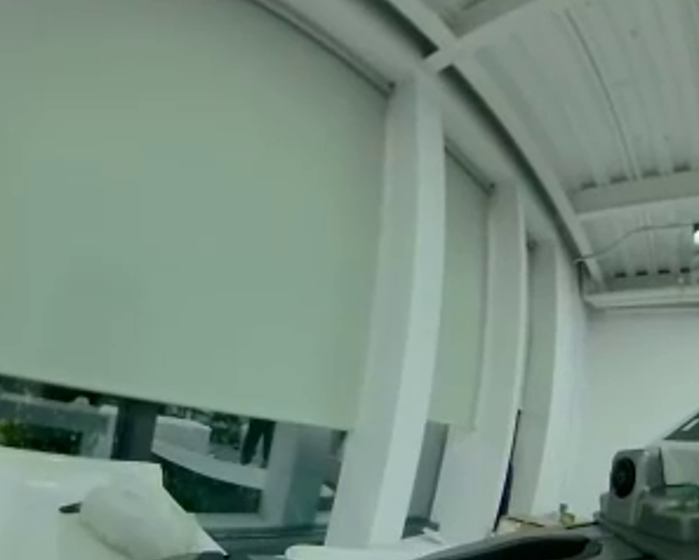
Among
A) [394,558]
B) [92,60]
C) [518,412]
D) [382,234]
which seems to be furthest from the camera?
[518,412]

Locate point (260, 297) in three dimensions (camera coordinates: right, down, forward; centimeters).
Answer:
(-26.6, 4.8, 107.2)

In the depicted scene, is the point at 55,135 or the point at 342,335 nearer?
the point at 55,135

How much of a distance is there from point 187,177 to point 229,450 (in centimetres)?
130.5

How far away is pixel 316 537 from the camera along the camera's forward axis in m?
1.293

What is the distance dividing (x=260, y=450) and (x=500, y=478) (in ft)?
4.400

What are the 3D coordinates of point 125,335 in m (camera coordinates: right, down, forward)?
(-0.543, 0.116, 0.753)

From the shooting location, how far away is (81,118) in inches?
30.28

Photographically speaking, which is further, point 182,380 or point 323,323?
point 323,323

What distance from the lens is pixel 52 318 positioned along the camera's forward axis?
63.0 centimetres

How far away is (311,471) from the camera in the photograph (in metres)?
1.485

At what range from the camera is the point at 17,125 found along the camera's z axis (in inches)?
25.39

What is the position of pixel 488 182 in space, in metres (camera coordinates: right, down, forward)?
(0.917, -0.650, 2.503)

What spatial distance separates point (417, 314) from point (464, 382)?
78.1cm

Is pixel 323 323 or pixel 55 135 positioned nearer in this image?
pixel 55 135

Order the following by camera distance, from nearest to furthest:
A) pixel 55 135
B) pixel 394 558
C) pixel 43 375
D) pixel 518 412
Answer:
pixel 43 375 < pixel 55 135 < pixel 394 558 < pixel 518 412

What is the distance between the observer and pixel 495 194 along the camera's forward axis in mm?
2502

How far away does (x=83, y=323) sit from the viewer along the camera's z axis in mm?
681

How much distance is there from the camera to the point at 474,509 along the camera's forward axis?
181.4 cm

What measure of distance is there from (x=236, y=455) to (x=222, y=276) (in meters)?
1.069

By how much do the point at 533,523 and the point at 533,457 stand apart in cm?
108.4

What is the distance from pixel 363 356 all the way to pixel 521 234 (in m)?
1.495

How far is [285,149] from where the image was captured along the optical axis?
1262mm
